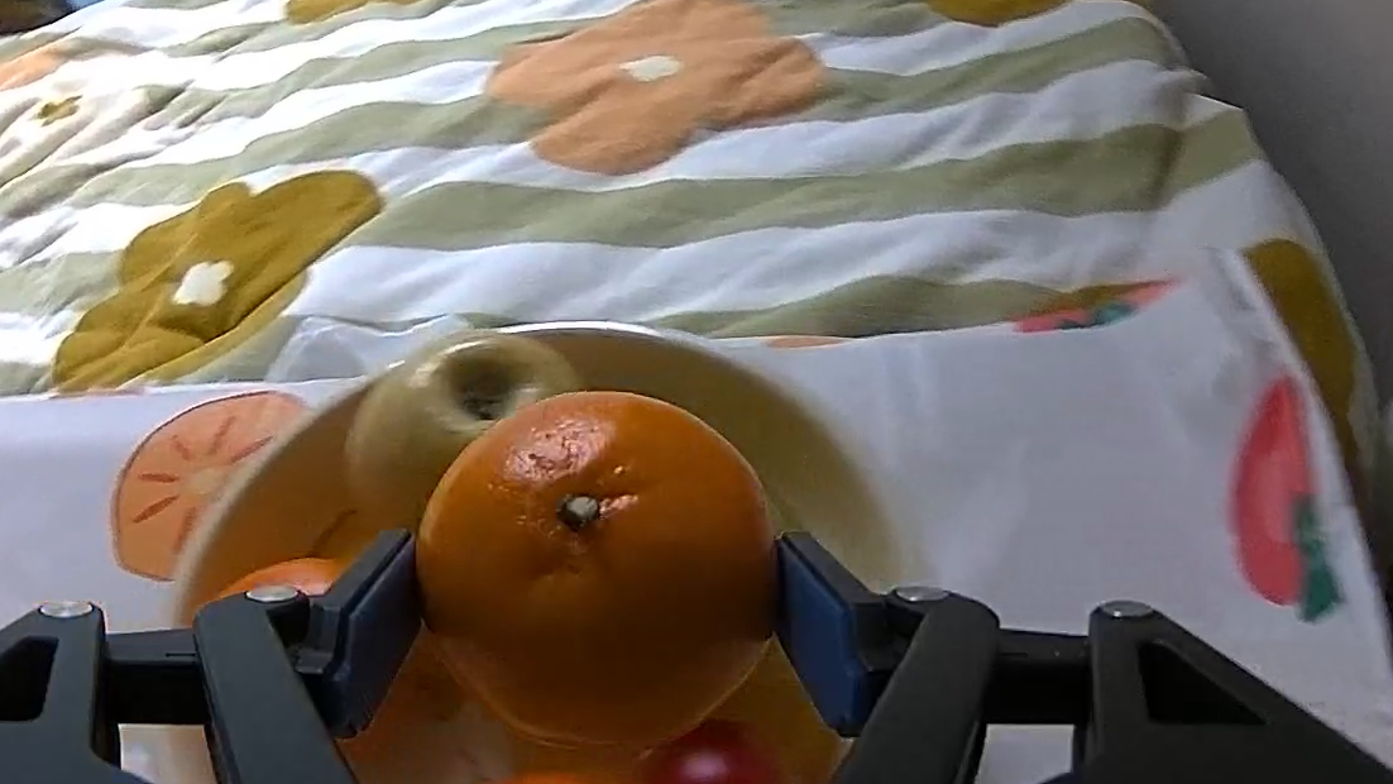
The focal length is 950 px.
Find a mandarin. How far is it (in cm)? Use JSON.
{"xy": [593, 555], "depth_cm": 11.9}
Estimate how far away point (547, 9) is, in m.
0.91
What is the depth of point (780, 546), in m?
0.13
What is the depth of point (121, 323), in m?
0.71
